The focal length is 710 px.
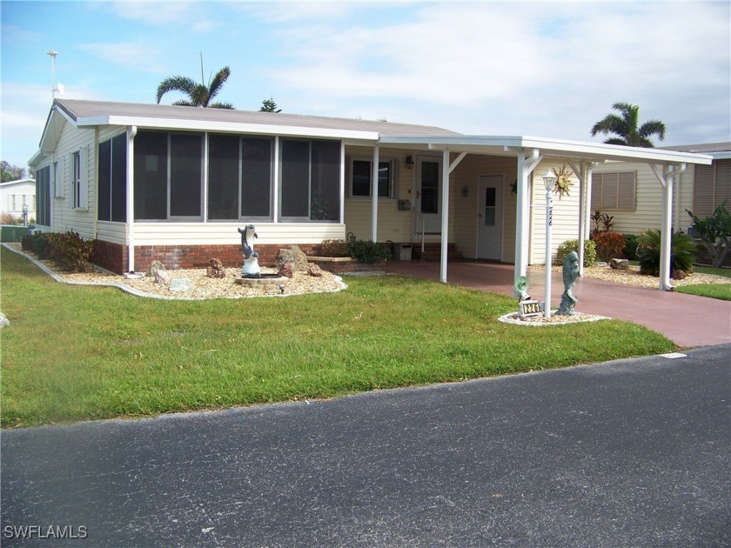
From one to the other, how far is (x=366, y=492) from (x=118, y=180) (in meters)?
11.1

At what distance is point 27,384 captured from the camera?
19.9 feet

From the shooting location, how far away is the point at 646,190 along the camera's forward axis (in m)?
21.0

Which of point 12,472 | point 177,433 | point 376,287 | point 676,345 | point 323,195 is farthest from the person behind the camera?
point 323,195

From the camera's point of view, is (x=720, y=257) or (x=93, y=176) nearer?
(x=93, y=176)

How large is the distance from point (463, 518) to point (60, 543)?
207cm

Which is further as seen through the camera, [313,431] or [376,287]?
[376,287]

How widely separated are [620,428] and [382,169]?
41.5ft

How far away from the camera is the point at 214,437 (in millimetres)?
5074

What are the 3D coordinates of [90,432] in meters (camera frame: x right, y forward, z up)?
(-1.98, 5.10, -1.15)

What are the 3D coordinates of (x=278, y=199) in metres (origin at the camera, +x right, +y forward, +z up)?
(-1.77, 14.28, 1.50)

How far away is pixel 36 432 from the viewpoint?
5.07 m

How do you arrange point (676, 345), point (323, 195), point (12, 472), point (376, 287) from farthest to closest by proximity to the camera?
point (323, 195)
point (376, 287)
point (676, 345)
point (12, 472)

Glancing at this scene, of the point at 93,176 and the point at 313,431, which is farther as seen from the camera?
the point at 93,176

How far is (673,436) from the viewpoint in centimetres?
535

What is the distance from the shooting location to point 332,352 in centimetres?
752

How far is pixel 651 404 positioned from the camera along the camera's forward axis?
6223mm

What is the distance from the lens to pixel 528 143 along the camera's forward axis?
11031mm

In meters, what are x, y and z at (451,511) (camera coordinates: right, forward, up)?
(0.48, 3.95, -1.32)

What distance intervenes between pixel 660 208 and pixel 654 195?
480 mm

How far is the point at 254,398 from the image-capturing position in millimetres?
6000

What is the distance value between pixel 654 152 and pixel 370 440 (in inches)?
395

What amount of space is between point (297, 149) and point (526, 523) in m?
11.5
